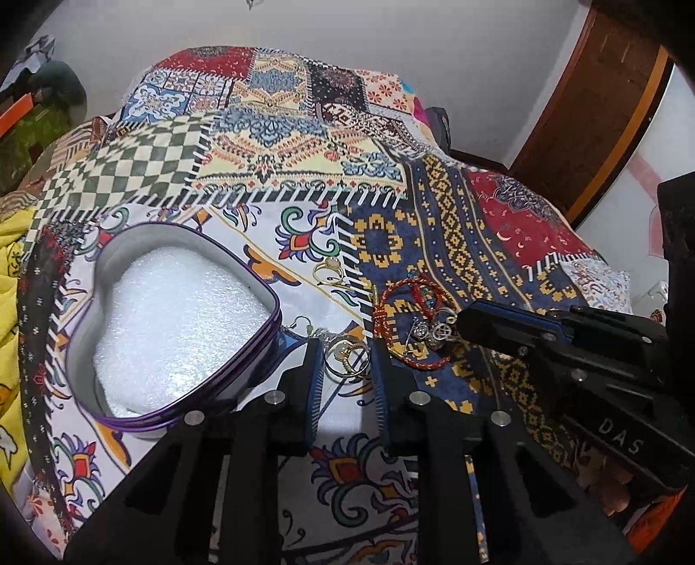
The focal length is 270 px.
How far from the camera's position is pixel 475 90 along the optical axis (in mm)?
1242

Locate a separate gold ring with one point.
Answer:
(330, 271)

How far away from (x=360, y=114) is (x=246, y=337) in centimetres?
55.2

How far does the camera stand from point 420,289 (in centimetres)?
17.5

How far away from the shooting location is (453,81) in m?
1.186

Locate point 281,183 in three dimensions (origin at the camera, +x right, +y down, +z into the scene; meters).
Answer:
(-0.047, -0.069, 0.176)

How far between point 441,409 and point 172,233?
0.469ft

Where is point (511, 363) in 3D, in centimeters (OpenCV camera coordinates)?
(11.4, 5.8, 15.5)

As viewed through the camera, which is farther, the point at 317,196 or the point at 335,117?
the point at 335,117

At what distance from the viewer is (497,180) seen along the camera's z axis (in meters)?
0.264

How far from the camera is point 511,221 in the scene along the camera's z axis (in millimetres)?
229

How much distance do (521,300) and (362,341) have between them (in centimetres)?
13.3

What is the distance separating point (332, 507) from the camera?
0.261 ft

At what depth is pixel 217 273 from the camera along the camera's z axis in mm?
114

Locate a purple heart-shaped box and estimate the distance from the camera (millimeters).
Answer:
(174,330), 94 millimeters

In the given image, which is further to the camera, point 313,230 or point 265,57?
point 265,57

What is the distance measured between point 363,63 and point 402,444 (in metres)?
1.539

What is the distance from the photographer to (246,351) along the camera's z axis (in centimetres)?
9.0

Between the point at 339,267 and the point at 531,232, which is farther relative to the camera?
the point at 531,232

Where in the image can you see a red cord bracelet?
(400, 313)
